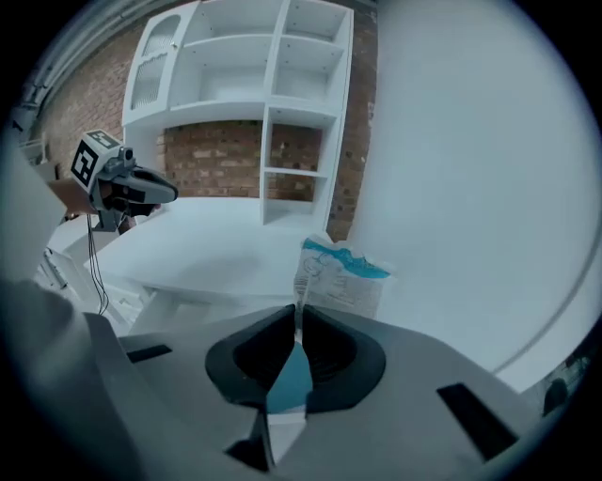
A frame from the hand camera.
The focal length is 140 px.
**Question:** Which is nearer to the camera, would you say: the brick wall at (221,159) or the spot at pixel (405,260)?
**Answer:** The spot at pixel (405,260).

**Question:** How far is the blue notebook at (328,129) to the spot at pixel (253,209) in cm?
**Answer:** There isn't a blue notebook in this view.

